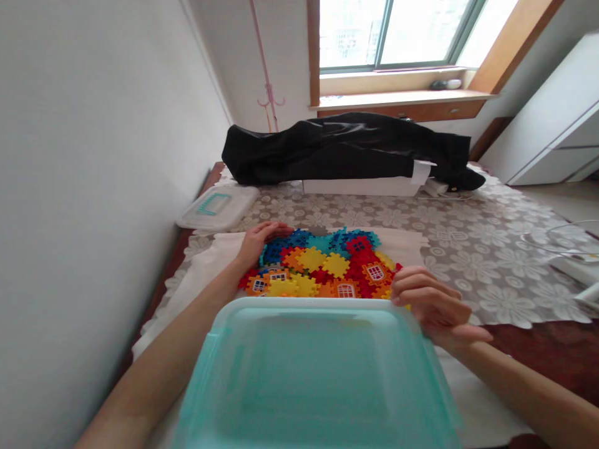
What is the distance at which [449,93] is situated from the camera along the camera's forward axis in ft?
5.29

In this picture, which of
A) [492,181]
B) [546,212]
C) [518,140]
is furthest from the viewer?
[518,140]

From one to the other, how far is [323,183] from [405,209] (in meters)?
0.28

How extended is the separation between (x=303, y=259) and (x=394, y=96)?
2234 mm

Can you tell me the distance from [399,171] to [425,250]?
261 mm

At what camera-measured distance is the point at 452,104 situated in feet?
5.22

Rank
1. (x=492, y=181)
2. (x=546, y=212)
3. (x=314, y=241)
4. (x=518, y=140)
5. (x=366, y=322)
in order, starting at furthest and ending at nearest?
(x=518, y=140), (x=492, y=181), (x=546, y=212), (x=314, y=241), (x=366, y=322)

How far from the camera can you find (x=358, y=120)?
1.744 feet

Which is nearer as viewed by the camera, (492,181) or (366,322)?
(366,322)

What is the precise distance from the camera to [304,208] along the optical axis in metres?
0.58

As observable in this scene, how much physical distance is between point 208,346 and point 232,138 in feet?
2.11

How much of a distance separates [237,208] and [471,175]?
2.277 ft

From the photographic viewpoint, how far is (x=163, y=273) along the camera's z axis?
0.47 meters

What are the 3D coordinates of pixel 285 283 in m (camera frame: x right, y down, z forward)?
(-0.024, 0.140, 0.357)

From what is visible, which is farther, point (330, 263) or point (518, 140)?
point (518, 140)

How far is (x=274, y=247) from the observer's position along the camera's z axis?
0.43 m

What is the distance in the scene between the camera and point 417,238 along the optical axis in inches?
18.29

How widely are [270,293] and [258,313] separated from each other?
0.07 m

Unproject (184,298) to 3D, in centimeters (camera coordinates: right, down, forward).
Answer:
(-21.3, 18.4, 38.2)

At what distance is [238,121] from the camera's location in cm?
140.2

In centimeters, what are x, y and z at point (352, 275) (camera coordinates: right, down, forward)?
(10.3, 13.1, 38.3)

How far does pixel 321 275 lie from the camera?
372 mm

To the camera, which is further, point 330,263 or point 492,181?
point 492,181
